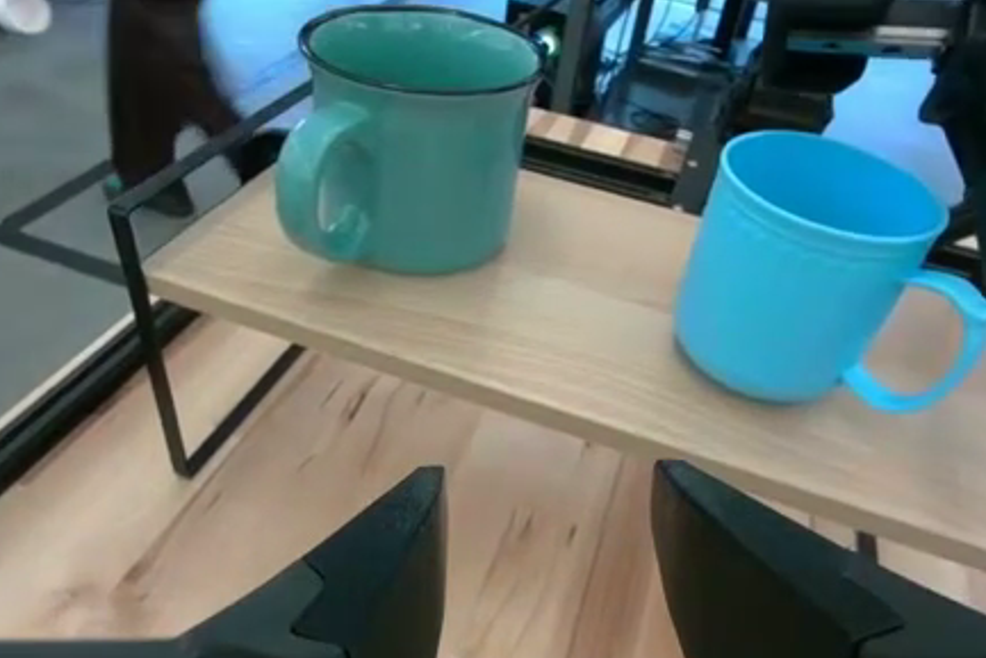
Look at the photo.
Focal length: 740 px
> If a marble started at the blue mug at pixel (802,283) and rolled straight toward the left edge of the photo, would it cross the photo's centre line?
yes
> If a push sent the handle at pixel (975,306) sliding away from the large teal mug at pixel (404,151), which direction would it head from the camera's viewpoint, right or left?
right
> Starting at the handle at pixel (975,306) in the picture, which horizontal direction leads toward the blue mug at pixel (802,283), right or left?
left
